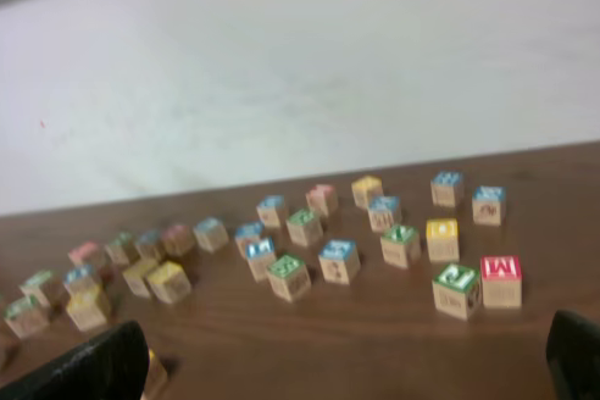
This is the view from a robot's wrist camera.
Operator: teleop here, will the yellow-faced cube at <442, 228> fit between the pads at 5 centimeters open?
Robot: yes
Operator: teleop here, will the small wooden cube at <501, 270> fit between the pads at 1 centimeter open?
Robot: no
Operator: teleop here, will the green-lettered cube at <457, 282> fit between the pads at 6 centimeters open?
Robot: yes
Operator: Give me the longest visible dimension of the yellow-faced cube at <442, 228>.
Robot: 4.1 centimeters
Operator: Based on this photo, what's the distance between the yellow-faced cube at <442, 228> and the small wooden cube at <501, 270>?
Robot: 8.5 centimeters
